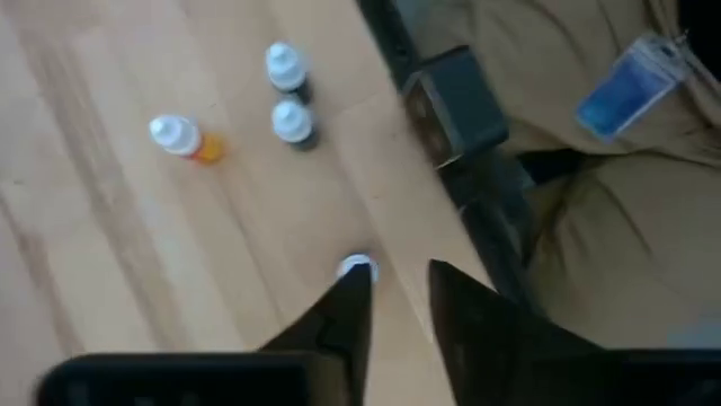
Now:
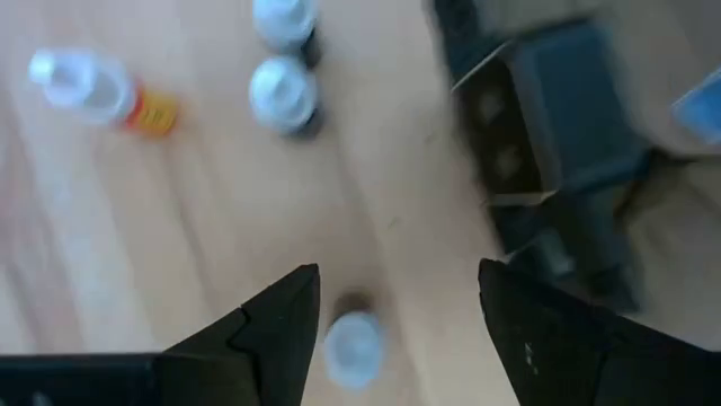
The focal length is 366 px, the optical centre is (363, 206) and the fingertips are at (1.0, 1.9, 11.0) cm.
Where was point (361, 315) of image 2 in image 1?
[362, 256]
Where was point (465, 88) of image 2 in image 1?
[407, 100]
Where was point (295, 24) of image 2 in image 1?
[295, 75]
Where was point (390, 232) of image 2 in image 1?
[376, 203]
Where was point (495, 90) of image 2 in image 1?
[421, 99]
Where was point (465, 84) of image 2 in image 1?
[407, 97]
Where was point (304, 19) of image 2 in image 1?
[301, 72]
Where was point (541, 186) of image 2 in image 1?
[453, 152]
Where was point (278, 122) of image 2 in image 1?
[291, 140]
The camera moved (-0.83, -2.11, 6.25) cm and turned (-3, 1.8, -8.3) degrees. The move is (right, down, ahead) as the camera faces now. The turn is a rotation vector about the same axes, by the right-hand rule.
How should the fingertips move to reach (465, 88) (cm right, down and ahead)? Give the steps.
Match in image 1: (407, 100)
Lens distortion: small
With the camera's turn undone = (407, 100) rotated by (3, -1.8, 8.3) degrees = (412, 86)
Shift in x = 412 - 465 = -53 px
Pixels from centre = 412 - 363 = 49 px
Depth = (focal length * move right - pixels from centre * move ahead) / shift = (366 * (-0.83) - 49 * 6.25) / (-53) = (-303.78 - 306.25) / (-53) = -610.03 / (-53) = 11.5 cm
Right of the camera = (x - centre x) * depth / focal length = (465 - 363) * 11.5 / 366 = 3.2 cm
Down from the camera = (y - centre y) * depth / focal length = (88 - 206) * 11.5 / 366 = -3.7 cm
Offset = (right, down, depth) - fingertips = (3.2, -3.7, 11.5) - (1.0, 1.9, 11.0) = (2.2, -5.6, 0.5) cm
Between the fingers? no
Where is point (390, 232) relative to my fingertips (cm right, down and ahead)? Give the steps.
Match in image 1: (376, 203)
Lens distortion: small
With the camera's turn undone = (376, 203) rotated by (3, -1.8, 8.3) degrees = (366, 185)
Shift in y = 185 - 232 = -47 px
Pixels from centre = 185 - 206 = -21 px
Depth = (focal length * move down - pixels from centre * move ahead) / shift = (366 * (-2.11) - (-21) * 6.25) / (-47) = (-772.26 - (-131.25)) / (-47) = -641.01 / (-47) = 13.6 cm
Right of the camera = (x - centre x) * depth / focal length = (390 - 363) * 13.6 / 366 = 1.0 cm
Down from the camera = (y - centre y) * depth / focal length = (232 - 206) * 13.6 / 366 = 1.0 cm
Offset = (right, down, depth) - fingertips = (1.0, 1.0, 13.6) - (1.0, 1.9, 11.0) = (0.0, -0.9, 2.6) cm
Between the fingers? no
